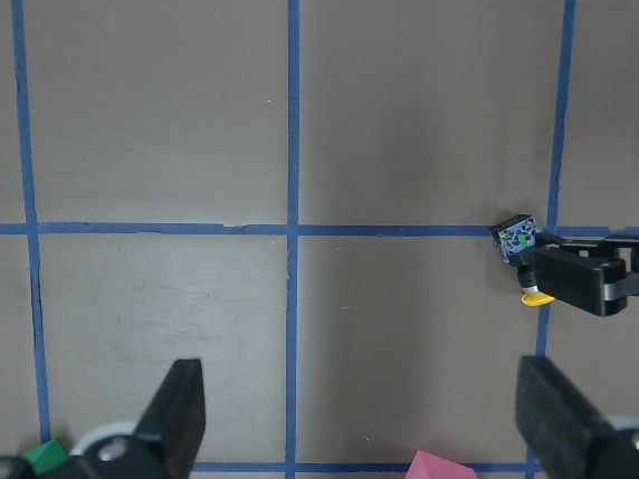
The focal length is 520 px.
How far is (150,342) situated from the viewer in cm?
49.6

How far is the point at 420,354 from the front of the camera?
1.640 ft

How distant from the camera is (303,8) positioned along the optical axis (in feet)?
1.487

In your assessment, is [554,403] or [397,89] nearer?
[554,403]

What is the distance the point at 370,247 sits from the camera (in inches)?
19.07

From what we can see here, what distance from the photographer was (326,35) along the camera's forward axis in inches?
17.98

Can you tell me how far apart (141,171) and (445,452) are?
1.301 feet

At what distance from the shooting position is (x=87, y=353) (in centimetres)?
49.7

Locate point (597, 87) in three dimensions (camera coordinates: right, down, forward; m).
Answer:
(0.248, -0.136, 0.465)

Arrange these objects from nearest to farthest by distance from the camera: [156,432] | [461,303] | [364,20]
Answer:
[156,432]
[364,20]
[461,303]

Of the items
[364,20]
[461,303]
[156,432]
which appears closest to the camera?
[156,432]

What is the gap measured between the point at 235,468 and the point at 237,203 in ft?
0.860

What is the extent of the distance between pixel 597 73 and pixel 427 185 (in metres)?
0.179

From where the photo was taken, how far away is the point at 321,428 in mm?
510

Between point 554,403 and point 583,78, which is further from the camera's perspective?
point 583,78

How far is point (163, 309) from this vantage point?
49.2 cm

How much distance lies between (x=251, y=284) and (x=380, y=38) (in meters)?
0.249

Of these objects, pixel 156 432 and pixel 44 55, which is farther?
pixel 44 55

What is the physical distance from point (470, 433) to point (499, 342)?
0.097 meters

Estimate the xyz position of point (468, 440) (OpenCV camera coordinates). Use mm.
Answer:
(147, 198, 513)

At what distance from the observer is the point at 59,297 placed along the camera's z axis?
48.9 centimetres

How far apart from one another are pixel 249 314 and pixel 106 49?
0.878 ft

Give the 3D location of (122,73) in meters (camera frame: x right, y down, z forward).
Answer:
(-0.173, -0.146, 0.460)
